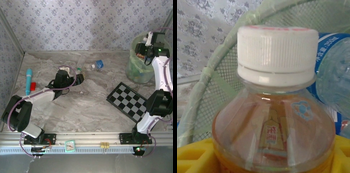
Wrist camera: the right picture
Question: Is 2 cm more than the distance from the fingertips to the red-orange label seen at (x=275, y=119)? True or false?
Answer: false

